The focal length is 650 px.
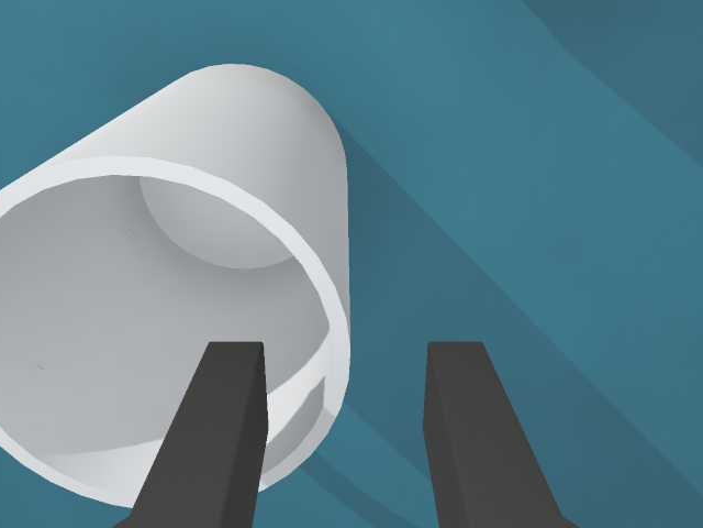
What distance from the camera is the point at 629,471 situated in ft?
0.88

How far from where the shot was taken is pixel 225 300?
7.91 inches

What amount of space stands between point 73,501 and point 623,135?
255mm

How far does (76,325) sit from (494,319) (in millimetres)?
145

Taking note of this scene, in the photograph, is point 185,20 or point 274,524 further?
point 274,524

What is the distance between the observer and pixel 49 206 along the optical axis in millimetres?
138

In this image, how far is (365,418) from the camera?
254 millimetres

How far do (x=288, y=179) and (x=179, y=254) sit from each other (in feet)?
0.35

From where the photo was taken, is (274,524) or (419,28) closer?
(419,28)

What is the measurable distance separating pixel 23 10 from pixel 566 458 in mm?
251

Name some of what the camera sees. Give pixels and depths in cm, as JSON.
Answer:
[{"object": "mug", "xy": [153, 282], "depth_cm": 19.2}]

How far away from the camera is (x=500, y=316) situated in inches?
9.31

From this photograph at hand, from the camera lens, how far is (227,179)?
0.10 m

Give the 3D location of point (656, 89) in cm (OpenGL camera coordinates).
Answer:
(9.6, 5.5, -20.4)

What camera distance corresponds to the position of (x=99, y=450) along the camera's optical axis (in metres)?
0.13

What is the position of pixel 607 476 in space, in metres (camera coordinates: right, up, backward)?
(0.106, -0.087, -0.268)

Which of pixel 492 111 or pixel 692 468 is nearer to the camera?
pixel 492 111

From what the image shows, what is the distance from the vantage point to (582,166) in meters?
0.21
